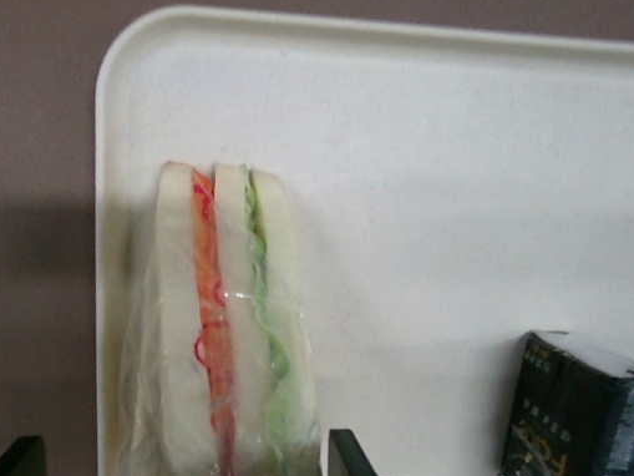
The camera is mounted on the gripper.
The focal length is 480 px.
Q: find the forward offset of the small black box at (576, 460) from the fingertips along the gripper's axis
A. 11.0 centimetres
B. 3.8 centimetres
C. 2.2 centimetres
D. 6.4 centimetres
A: C.
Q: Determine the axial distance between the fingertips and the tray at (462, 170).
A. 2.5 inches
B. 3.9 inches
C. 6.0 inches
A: A.
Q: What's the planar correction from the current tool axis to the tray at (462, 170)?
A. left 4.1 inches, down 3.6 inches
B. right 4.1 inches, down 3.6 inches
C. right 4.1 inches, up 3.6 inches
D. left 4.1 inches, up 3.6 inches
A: C.
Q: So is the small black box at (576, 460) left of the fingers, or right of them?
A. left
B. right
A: B.
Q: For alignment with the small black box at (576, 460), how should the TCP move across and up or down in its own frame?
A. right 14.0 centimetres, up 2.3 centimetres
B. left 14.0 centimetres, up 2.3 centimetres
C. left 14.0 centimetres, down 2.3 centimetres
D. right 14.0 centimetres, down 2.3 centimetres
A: D.
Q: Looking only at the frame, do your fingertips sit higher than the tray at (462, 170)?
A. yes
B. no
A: B.
